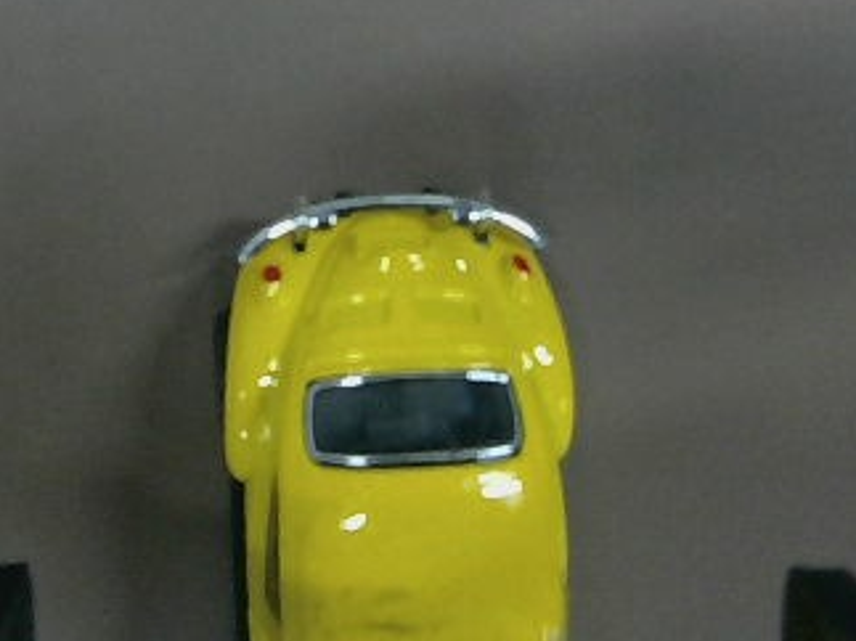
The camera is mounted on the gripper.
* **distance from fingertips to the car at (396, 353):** 3.3cm
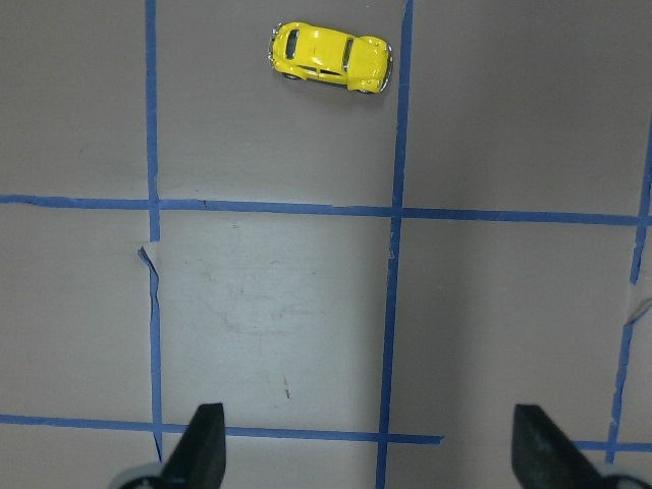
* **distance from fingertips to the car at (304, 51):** 35.1cm
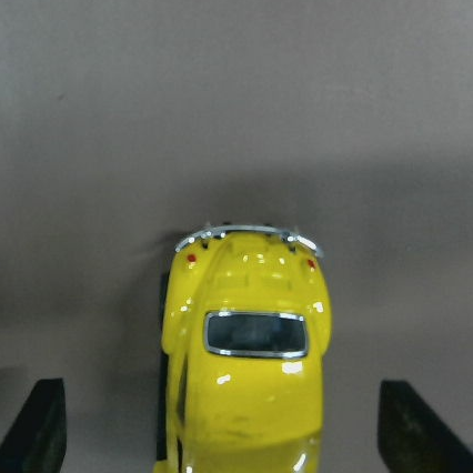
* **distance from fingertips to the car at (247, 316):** 4.1cm
